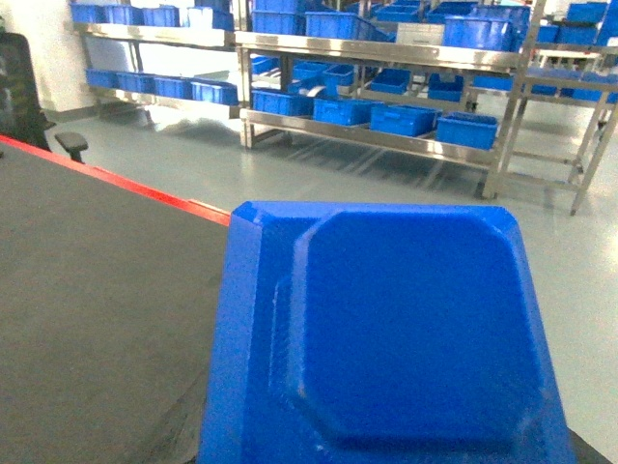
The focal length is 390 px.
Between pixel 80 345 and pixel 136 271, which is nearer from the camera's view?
pixel 80 345

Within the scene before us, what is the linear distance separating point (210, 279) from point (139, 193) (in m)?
0.304

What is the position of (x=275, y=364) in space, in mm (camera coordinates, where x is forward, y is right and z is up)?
(65, -7, -20)

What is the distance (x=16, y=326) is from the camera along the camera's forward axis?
1.272ft

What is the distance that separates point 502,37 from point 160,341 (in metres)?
2.452

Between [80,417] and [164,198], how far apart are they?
1.389 ft

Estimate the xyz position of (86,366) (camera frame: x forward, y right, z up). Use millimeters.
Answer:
(348, -209, -112)

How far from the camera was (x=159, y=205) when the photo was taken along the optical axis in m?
0.635

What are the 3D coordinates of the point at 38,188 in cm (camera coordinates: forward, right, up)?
(68.4, -49.6, 9.5)

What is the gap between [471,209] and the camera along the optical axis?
68mm

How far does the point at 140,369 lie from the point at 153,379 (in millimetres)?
17

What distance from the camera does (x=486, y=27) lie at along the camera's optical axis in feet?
7.107

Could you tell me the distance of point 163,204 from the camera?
0.638m

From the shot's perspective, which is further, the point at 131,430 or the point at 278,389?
the point at 131,430

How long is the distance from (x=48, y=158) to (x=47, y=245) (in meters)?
0.397

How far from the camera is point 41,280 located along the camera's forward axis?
17.88 inches

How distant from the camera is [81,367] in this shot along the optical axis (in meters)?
0.346

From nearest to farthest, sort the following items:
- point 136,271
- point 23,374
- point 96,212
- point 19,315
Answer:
point 23,374 < point 19,315 < point 136,271 < point 96,212

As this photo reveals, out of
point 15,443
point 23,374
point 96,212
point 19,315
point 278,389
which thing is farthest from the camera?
point 96,212

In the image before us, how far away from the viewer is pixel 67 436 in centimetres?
29.2

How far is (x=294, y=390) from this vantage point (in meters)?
0.062

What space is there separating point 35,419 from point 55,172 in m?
0.596

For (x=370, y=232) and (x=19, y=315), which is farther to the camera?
(x=19, y=315)
